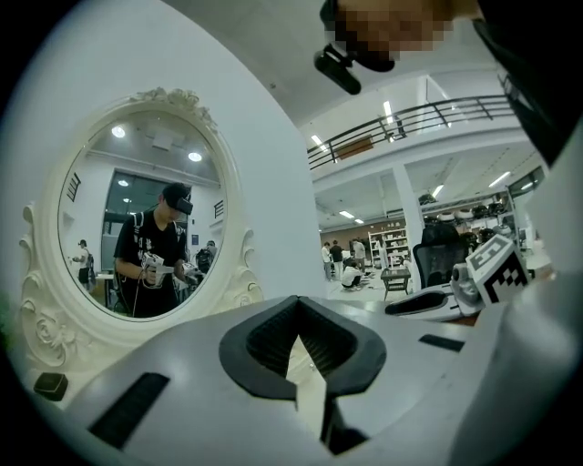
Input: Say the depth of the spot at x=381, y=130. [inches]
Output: 86.7
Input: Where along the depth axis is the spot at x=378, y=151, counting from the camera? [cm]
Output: 204.8
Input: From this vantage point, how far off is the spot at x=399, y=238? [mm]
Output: 4697
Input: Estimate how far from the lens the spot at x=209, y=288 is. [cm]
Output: 29.3
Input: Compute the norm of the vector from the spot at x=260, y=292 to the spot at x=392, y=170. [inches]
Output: 110.4
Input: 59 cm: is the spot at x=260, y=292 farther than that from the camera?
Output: no
